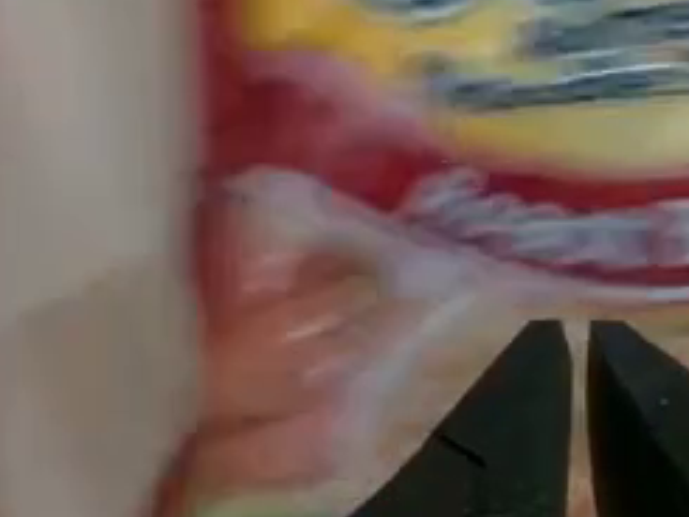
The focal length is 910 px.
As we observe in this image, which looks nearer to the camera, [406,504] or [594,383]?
[406,504]

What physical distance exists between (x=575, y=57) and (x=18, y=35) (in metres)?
0.12

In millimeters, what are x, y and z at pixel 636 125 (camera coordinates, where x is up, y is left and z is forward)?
(19, -41, 122)

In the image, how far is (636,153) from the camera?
12.2 cm

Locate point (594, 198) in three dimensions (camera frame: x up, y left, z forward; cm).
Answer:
(0.8, -3.5, 12.3)

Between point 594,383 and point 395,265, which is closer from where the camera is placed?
point 594,383

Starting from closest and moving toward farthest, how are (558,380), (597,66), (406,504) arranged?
(406,504) < (558,380) < (597,66)

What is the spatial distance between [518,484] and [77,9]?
0.489ft

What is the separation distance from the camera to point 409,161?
0.13 m

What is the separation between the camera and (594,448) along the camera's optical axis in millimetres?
92

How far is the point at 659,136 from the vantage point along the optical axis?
12.1cm

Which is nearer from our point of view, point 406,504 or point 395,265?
point 406,504

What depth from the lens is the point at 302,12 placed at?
13.8cm

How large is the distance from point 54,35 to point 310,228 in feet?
0.27

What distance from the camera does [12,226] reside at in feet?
0.61

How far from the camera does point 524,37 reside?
128 millimetres

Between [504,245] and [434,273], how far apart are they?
0.01m

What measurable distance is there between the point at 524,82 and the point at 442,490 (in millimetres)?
76

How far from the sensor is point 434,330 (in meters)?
0.13

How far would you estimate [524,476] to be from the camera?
0.07 m

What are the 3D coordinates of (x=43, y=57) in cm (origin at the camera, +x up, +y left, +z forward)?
(3.9, 5.6, 18.6)

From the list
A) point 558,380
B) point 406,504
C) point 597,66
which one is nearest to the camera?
point 406,504
